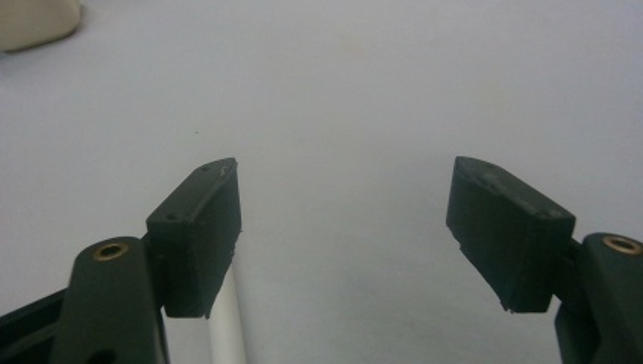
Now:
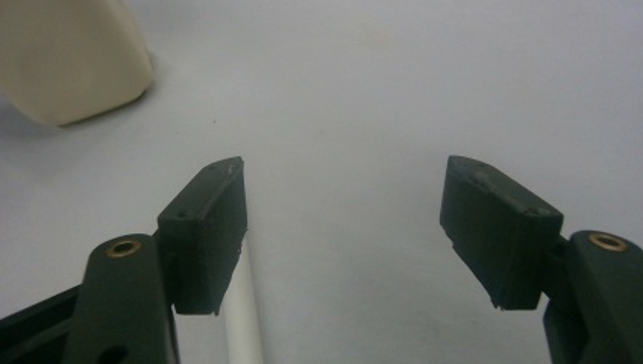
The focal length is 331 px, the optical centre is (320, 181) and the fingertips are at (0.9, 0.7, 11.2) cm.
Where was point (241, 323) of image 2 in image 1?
[224, 327]
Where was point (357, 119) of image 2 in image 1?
[342, 124]
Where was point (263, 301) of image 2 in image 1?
[246, 304]
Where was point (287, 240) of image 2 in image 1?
[272, 243]
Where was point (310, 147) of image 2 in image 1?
[296, 151]
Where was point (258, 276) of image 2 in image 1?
[241, 280]
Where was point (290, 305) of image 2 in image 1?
[274, 308]
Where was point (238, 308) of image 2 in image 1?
[221, 312]
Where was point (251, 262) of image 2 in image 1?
[235, 266]
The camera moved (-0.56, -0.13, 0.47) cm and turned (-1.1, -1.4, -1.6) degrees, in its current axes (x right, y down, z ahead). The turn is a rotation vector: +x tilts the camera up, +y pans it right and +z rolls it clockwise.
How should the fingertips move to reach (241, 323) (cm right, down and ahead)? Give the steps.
In image 1: (224, 327)
Lens distortion: small, but the parallax is too slight for a reliable depth
Estimated depth ≈ 13.2 cm
Right of the camera = (x − centre x) × depth / focal length = (241 − 320) × 13.2 / 331 = -3.2 cm
Down from the camera = (y − centre y) × depth / focal length = (323 − 181) × 13.2 / 331 = 5.7 cm
Offset = (right, down, depth) − fingertips = (-3.2, 5.7, 13.2) − (0.9, 0.7, 11.2) = (-4.1, 5.0, 2.0) cm
Would the fingertips close on that exact spot? no
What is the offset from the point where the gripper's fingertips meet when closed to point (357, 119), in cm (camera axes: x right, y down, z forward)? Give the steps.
In image 1: (342, 124)
Lens distortion: small
Without the rotation = (342, 124) rotated by (1.1, 1.4, 1.6) degrees = (352, 118)
Parallax in x = 352 − 357 = -5 px, too small to triangulate
Estimated depth ≈ 19.5 cm
Right of the camera = (x − centre x) × depth / focal length = (357 − 320) × 19.5 / 331 = 2.2 cm
Down from the camera = (y − centre y) × depth / focal length = (119 − 181) × 19.5 / 331 = -3.7 cm
Offset = (right, down, depth) − fingertips = (2.2, -3.7, 19.5) − (0.9, 0.7, 11.2) = (1.3, -4.4, 8.3) cm
Would the fingertips close on that exact spot? no
